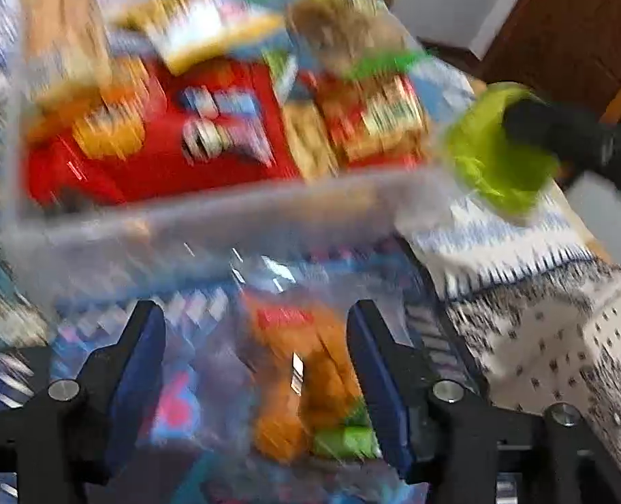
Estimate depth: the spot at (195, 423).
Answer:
6.1 inches
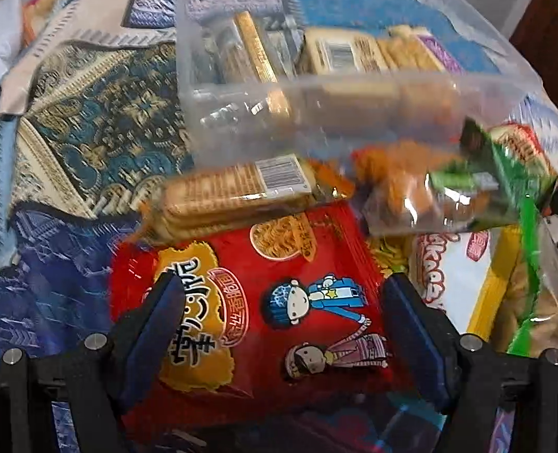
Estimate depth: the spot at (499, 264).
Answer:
4.2 inches
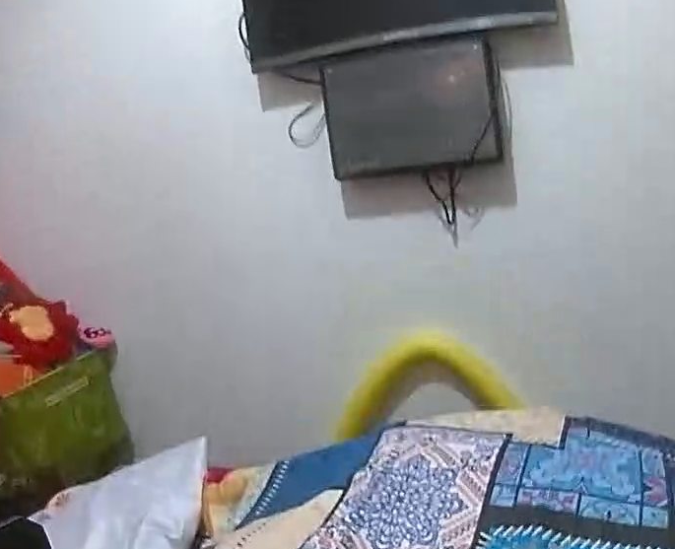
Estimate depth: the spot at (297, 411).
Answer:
64.8 inches
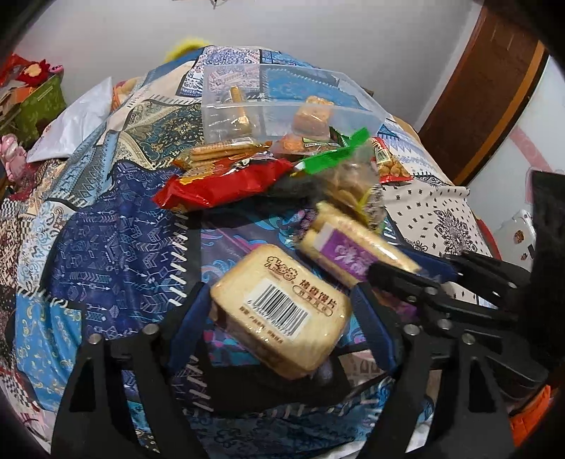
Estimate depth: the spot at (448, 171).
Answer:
59.8 inches
